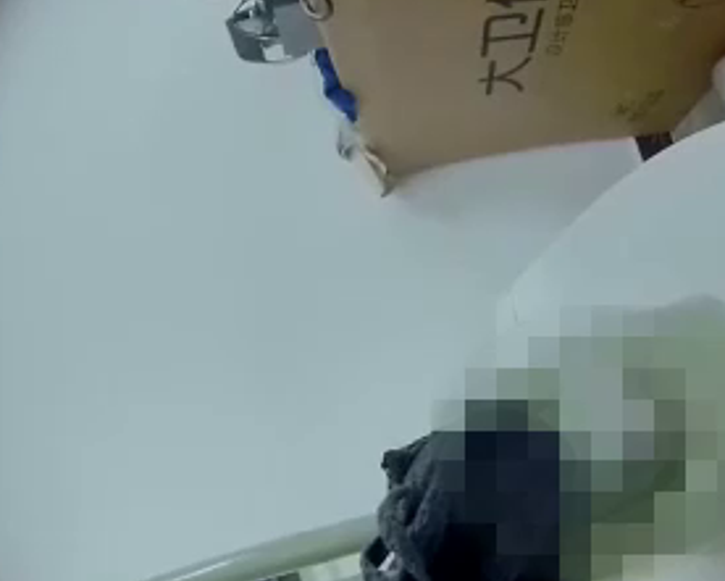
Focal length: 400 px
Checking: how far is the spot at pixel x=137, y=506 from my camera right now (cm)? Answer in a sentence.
The scene depth at the spot at pixel x=137, y=506 is 86 centimetres.
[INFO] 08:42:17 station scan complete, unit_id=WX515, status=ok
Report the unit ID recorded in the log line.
WX515
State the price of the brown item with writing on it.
I can't tell its price from the photo.
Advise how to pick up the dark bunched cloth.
Pinch a raised fold and lift.
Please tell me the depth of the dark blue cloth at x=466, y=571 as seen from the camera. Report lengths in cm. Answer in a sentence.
The z-distance from the camera to the dark blue cloth at x=466, y=571 is 7 centimetres.
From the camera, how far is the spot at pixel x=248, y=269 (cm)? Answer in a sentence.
Relative to the camera, the spot at pixel x=248, y=269 sits at a depth of 88 centimetres.
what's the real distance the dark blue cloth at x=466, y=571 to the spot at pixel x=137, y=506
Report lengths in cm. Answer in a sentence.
Measured in 3D, the distance from the dark blue cloth at x=466, y=571 to the spot at pixel x=137, y=506 is 108 centimetres.
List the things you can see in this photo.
There is a brown bag or box with dark writing, a shiny metallic object, a small blue item, a dark bunched cloth, a pale bar and a rounded white object, partly pixelated, against a pale surface.
